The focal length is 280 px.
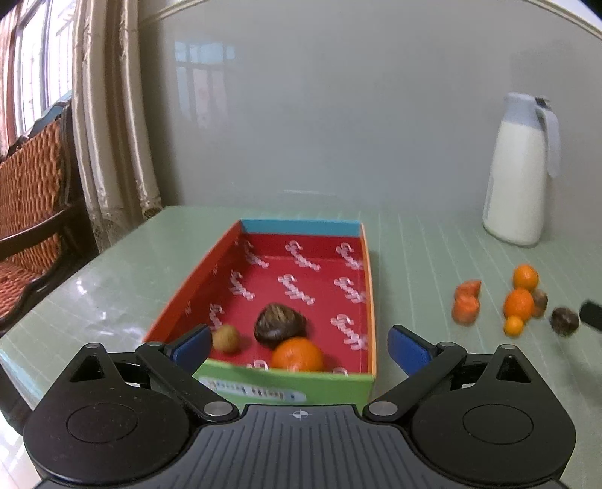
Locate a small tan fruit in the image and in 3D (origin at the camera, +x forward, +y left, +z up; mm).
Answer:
(226, 339), at (228, 63, -68)

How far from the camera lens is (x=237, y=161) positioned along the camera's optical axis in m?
0.593

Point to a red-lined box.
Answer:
(361, 263)

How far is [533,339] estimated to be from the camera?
21.4 centimetres

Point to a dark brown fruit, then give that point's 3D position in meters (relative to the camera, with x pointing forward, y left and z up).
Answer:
[279, 324], at (0.237, 0.018, -0.056)

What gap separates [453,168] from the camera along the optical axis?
0.470 metres

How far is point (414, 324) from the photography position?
0.265m

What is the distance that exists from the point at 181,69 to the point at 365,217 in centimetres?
54.8

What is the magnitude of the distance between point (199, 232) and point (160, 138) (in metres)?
0.342

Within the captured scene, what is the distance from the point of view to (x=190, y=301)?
9.82 inches

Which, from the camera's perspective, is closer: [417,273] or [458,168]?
[417,273]

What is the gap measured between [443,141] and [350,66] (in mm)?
228

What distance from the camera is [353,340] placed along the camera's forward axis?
25.1cm

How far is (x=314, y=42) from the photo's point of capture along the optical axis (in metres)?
0.424

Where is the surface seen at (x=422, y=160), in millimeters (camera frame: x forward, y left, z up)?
(482, -235, 192)

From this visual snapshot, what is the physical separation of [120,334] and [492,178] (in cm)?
59.6

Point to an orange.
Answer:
(298, 354)

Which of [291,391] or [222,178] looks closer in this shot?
[291,391]

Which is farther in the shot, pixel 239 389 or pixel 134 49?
pixel 134 49

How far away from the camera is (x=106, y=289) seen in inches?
13.03

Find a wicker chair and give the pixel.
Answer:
(30,210)

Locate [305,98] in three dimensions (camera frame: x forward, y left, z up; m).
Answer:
(0.488, -0.010, 0.316)
